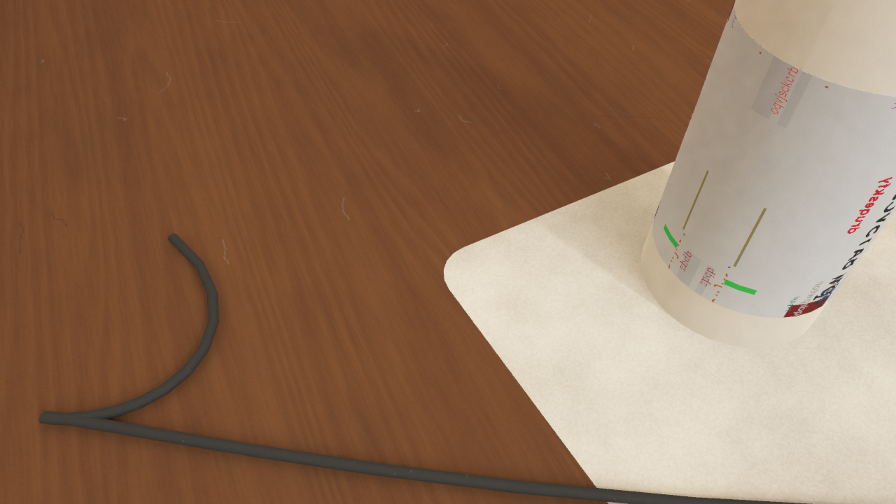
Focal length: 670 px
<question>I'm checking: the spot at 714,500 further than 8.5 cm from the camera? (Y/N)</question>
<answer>Y</answer>
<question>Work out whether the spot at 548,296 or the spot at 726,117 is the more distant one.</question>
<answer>spot at 548,296</answer>
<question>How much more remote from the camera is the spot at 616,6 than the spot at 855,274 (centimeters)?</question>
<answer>12</answer>
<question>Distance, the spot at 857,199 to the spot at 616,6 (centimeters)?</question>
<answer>21</answer>
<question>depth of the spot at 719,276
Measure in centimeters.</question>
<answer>18</answer>
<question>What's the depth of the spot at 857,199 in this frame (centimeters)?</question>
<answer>16</answer>
